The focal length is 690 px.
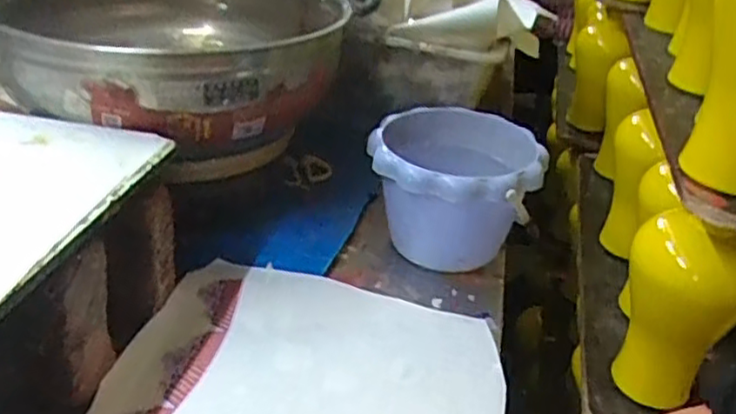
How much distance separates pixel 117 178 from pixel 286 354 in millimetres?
181

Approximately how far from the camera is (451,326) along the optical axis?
579 mm

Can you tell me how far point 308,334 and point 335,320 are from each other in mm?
29

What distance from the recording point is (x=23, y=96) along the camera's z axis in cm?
55.6

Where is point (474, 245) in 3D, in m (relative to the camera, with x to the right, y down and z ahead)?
(0.097, 0.035, 0.623)

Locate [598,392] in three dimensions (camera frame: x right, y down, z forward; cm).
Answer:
(21.4, 17.2, 63.5)

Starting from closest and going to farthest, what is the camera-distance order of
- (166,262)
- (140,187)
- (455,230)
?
(140,187) → (166,262) → (455,230)

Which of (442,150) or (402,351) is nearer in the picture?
(402,351)

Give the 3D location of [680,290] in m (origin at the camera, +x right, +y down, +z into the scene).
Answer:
(0.252, 0.067, 0.552)

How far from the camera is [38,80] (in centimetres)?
52.0

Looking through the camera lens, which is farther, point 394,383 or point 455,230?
point 455,230

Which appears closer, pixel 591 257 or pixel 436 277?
pixel 436 277

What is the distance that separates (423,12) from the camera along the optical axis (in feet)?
3.273

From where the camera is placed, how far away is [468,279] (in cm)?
63.7

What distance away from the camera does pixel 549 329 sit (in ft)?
4.125

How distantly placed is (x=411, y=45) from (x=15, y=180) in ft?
1.466

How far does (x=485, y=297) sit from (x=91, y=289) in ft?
1.126

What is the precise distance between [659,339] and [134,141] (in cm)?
45.2

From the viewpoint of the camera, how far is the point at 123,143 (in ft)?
1.664

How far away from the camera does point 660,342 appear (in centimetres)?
57.5

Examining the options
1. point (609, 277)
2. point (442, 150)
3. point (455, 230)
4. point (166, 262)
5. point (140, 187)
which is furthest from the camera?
point (609, 277)

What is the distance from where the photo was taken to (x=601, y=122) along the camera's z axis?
160.1 cm

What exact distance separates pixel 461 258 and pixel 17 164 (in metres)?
0.375
